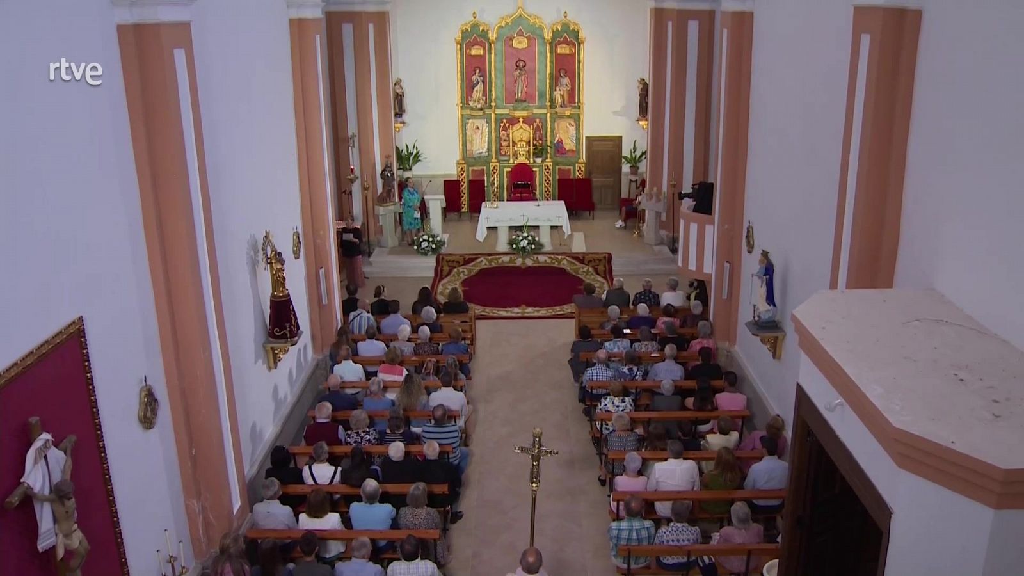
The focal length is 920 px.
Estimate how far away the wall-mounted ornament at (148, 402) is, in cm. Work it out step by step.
Edges: (146, 376), (142, 428)
True span ≈ 38.5 cm
Span in pixels = sqrt((146 - 142)^2 + (428 - 376)^2) = 52 px
Distance from the camera = focal length * true span / span in pixels = 920 * 38.5 / 52 = 681.2 cm
